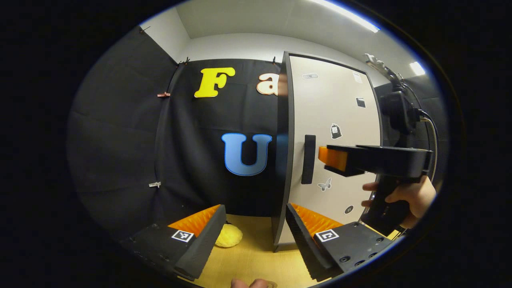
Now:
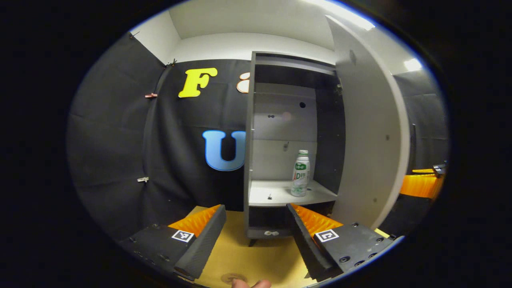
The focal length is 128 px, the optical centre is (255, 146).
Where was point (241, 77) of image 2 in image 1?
[261, 77]
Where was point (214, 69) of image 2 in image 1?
[232, 69]
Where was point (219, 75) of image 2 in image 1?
[237, 75]
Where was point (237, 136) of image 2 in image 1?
[259, 140]
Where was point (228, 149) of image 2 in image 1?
[248, 153]
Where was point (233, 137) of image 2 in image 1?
[254, 141]
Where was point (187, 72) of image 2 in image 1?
[202, 71]
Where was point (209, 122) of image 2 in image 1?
[228, 124]
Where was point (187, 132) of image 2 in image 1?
[204, 134]
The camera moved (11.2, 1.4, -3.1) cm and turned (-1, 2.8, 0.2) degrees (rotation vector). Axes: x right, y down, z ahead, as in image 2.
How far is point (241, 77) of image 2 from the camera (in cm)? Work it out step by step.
In image 1: (261, 77)
Lens distortion: too large to triangulate
Depth by eye: about 91.9 cm
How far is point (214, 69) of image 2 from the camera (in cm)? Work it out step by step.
In image 1: (232, 69)
Lens distortion: too large to triangulate
Depth by eye: about 89.0 cm
